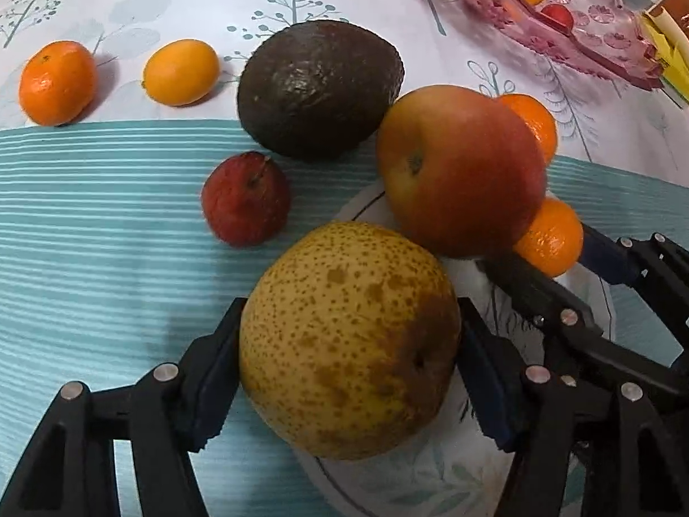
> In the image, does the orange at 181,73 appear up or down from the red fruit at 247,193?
up
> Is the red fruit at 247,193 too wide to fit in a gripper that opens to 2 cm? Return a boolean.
True
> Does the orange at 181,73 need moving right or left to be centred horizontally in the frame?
right
